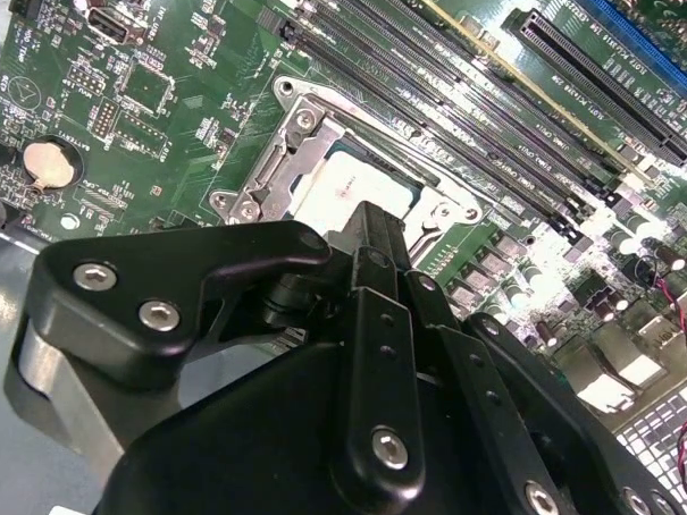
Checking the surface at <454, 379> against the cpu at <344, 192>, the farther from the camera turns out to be the cpu at <344, 192>.
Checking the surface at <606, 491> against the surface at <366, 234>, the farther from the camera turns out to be the surface at <366, 234>.
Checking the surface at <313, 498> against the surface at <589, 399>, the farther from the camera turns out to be the surface at <589, 399>.
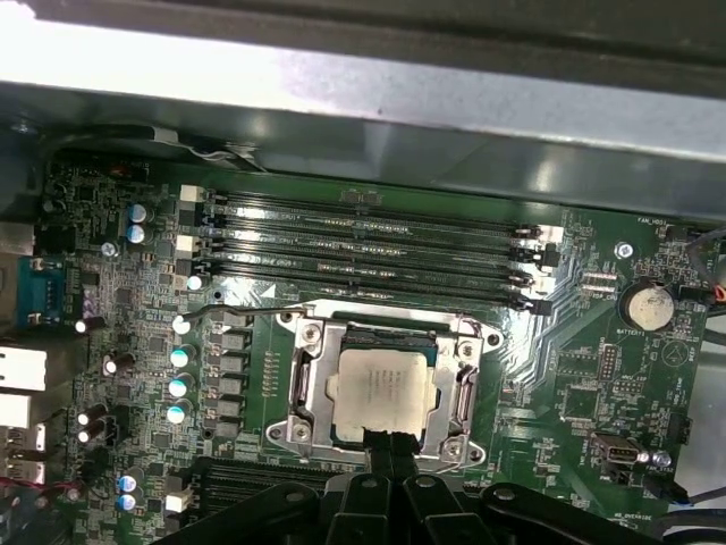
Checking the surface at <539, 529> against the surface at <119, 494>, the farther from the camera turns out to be the surface at <119, 494>.
